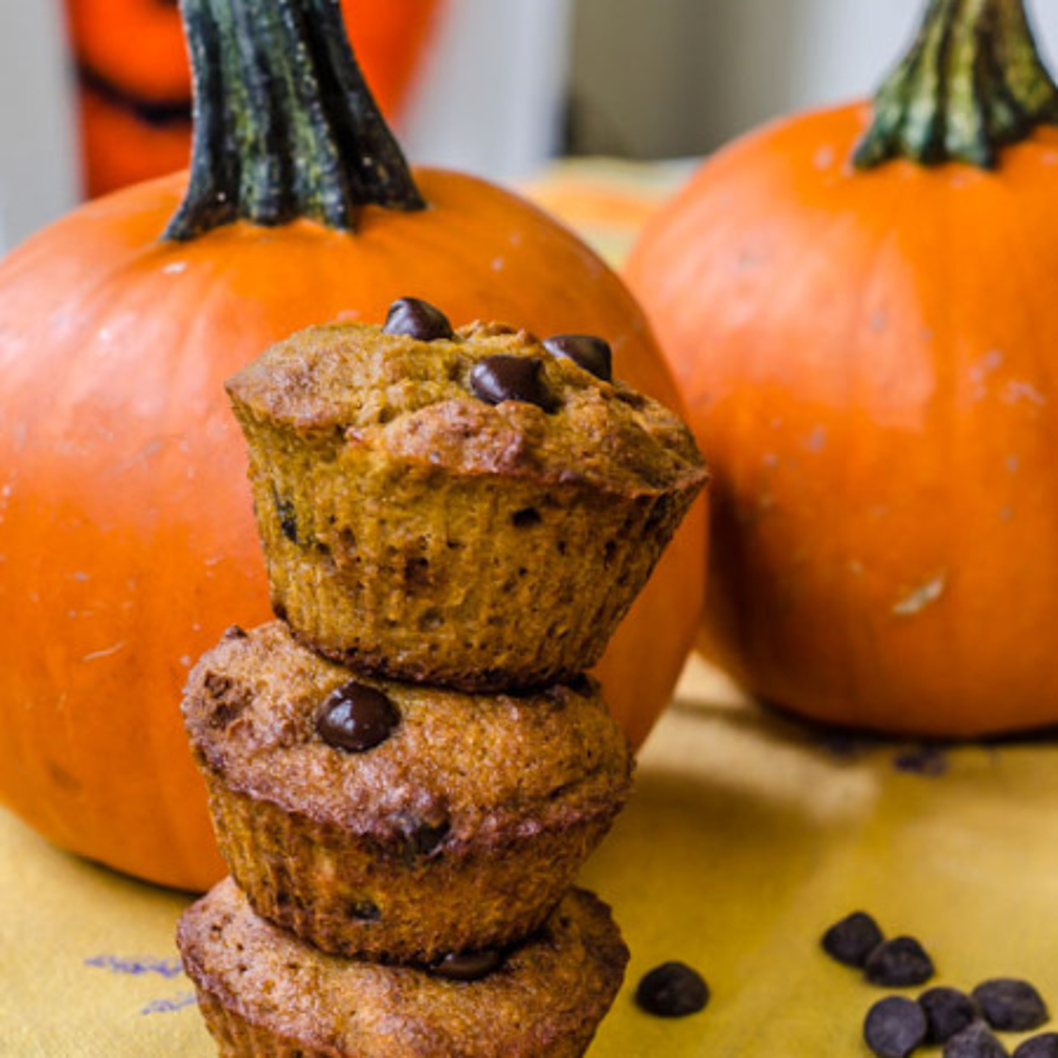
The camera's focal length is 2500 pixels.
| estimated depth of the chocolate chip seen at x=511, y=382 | 353 millimetres |
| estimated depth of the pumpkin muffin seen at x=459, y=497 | 346 millimetres |
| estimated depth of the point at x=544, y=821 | 359 millimetres |
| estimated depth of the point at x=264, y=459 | 360 millimetres |
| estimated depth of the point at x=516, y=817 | 358 millimetres |
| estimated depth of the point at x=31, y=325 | 457 millimetres |
